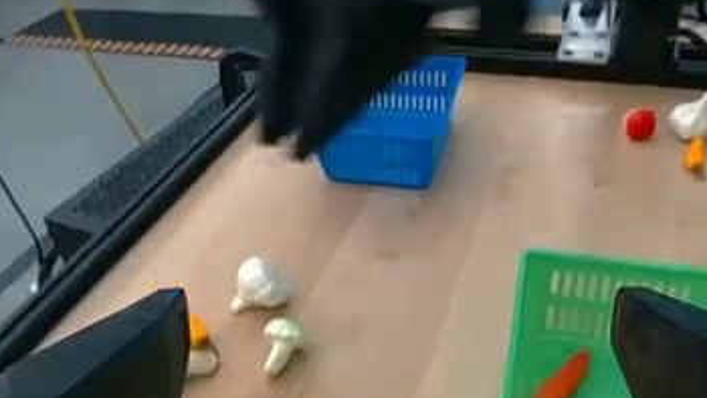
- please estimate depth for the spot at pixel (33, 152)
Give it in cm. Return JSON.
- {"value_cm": 246.9}
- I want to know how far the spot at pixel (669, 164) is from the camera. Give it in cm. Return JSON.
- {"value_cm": 54.9}
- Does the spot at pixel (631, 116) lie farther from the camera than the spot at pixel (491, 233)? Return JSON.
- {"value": true}
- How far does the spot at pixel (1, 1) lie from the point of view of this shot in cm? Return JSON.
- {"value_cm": 406.9}
